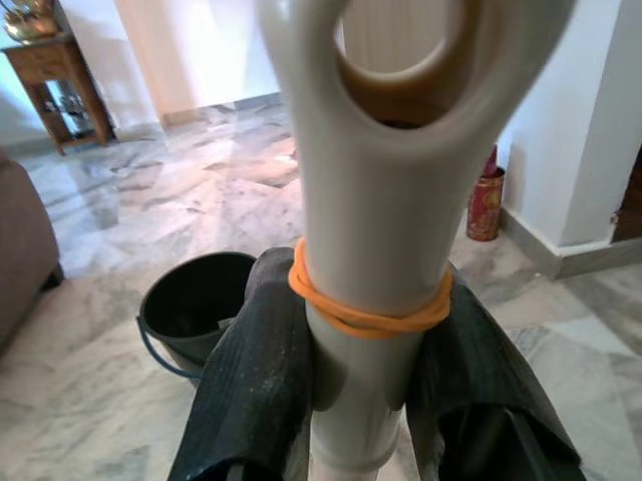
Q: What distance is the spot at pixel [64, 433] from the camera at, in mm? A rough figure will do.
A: 942 millimetres
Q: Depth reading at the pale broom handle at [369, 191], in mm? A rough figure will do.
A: 58 millimetres
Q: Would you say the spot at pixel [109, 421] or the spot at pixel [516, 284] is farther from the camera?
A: the spot at pixel [516, 284]
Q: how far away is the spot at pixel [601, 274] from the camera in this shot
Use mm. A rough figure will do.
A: 1102 millimetres
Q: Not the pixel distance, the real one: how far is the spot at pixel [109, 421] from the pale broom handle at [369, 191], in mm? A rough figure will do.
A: 1112 millimetres
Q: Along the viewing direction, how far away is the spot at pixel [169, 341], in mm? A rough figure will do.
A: 774 millimetres
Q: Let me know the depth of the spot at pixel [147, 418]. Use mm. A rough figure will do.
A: 942 millimetres
